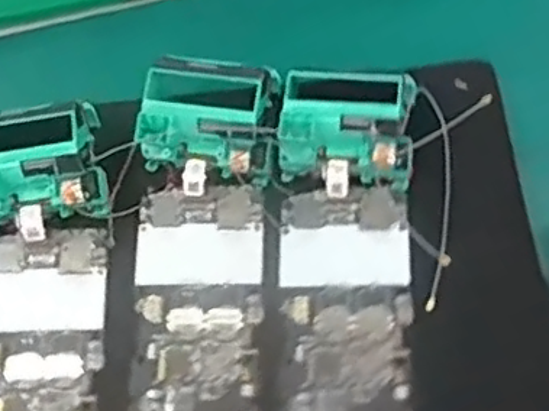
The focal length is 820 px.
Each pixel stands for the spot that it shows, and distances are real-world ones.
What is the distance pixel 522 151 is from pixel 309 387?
0.411 metres

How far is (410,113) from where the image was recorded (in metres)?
0.441

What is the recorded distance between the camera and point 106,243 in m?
0.448

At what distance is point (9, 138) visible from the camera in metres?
0.467

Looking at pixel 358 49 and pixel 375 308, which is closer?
pixel 375 308

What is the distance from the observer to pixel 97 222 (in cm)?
44.9

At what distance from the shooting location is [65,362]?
1.405 ft

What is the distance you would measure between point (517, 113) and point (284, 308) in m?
0.397

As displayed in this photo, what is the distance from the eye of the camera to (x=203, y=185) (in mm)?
438

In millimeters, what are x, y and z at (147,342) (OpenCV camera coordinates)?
(-66, 70, 430)

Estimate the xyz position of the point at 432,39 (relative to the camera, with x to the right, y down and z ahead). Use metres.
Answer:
(0.144, -0.151, 0.731)

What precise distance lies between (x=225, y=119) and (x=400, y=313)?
0.441 ft

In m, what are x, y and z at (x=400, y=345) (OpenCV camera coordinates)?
(0.063, 0.069, 0.409)

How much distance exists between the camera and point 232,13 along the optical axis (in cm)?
70.3

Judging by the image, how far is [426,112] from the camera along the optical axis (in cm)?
44.1

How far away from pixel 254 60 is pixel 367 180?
1.074 ft

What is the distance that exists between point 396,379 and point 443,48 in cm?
41.1

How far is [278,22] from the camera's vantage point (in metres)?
0.715

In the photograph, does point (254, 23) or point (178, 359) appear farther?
point (254, 23)

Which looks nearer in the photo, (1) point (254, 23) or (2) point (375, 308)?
(2) point (375, 308)

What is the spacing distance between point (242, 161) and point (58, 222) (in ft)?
0.345
